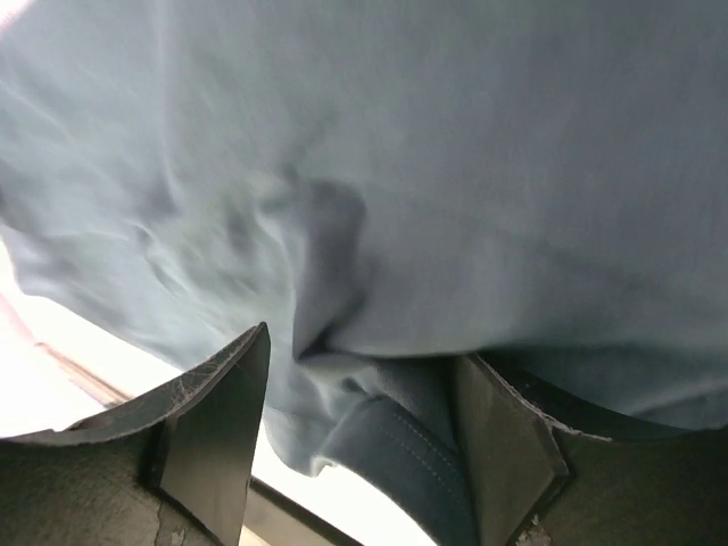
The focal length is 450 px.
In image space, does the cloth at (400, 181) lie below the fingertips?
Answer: no
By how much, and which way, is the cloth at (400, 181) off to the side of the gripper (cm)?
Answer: 1.3 cm to the right
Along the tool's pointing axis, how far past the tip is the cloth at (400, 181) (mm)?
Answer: approximately 16 mm
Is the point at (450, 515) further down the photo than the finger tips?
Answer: yes
